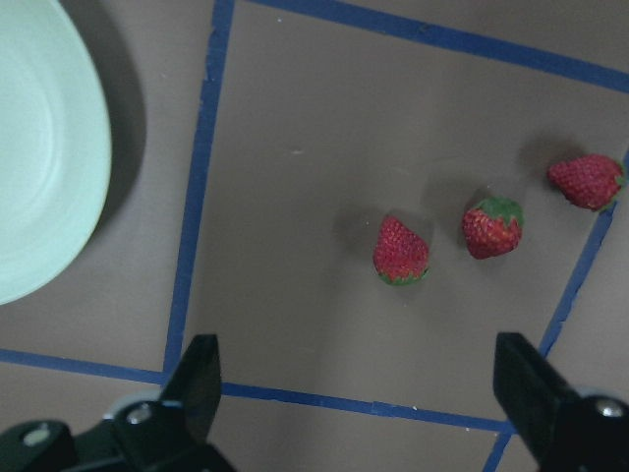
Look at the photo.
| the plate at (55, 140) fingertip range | 186 millimetres |
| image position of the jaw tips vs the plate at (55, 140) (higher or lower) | lower |
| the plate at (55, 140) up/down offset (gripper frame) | 70 millimetres up |
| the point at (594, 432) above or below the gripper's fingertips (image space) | below |
